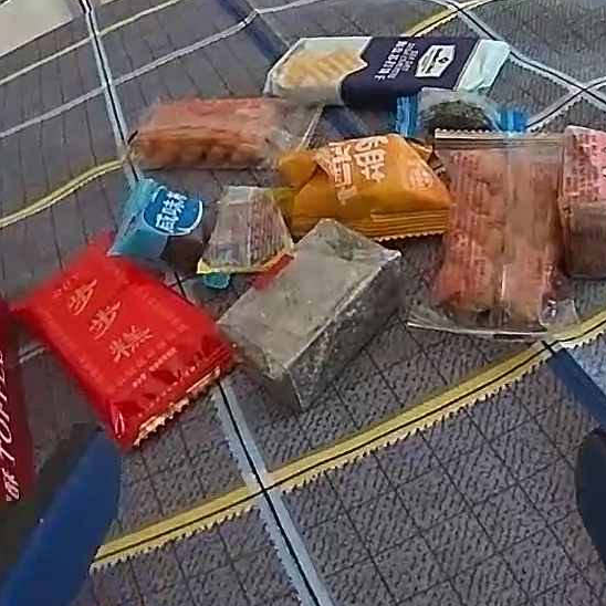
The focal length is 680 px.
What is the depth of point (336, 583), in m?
0.184
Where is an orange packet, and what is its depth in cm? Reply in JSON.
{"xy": [365, 188], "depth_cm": 26.0}
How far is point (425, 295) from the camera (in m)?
0.253
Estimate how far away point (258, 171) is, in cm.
32.9
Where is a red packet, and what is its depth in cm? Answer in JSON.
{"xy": [122, 337], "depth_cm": 25.4}
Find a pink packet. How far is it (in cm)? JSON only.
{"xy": [599, 199], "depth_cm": 22.2}
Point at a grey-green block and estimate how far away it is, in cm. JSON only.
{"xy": [315, 321], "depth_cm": 22.2}
